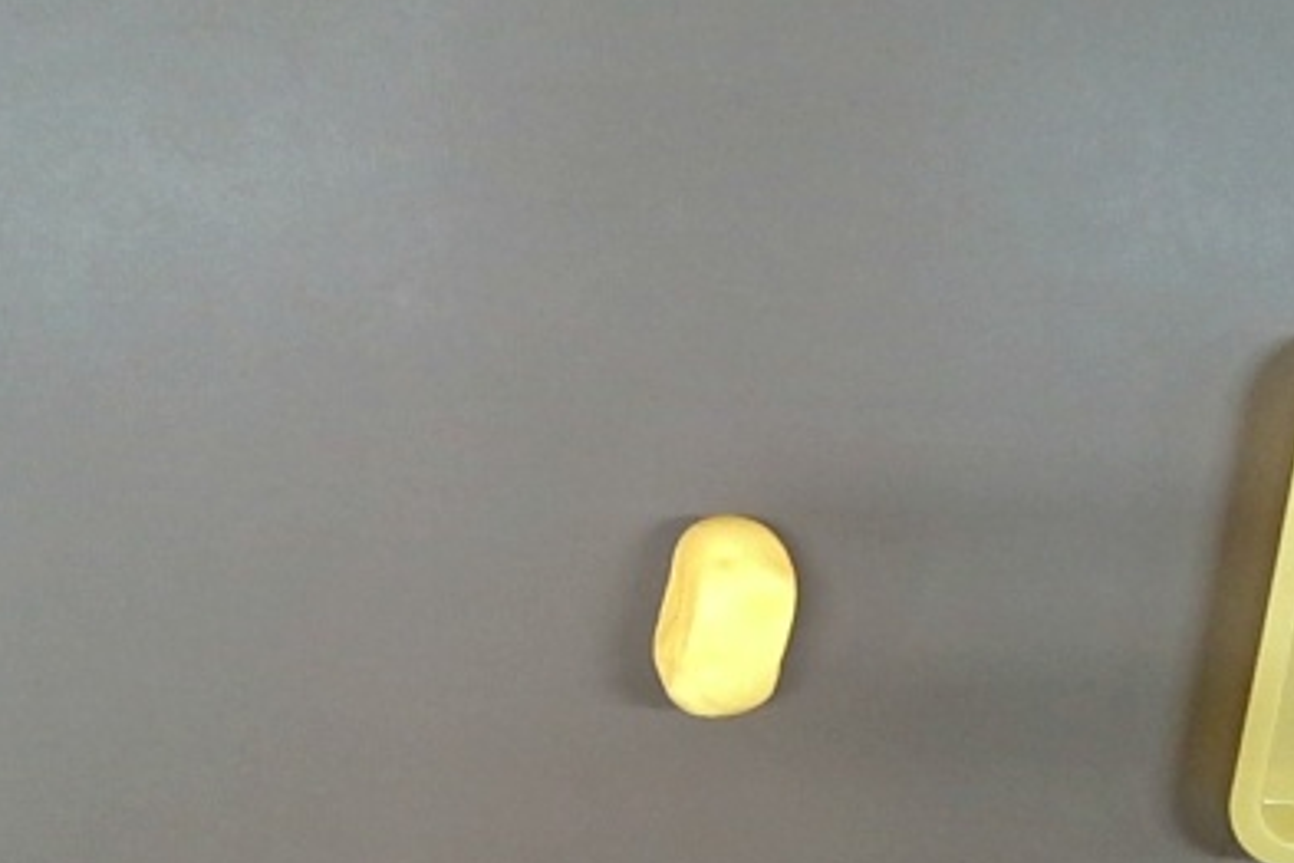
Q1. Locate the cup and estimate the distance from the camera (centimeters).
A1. no cup visible

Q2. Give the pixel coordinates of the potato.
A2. (726, 614)

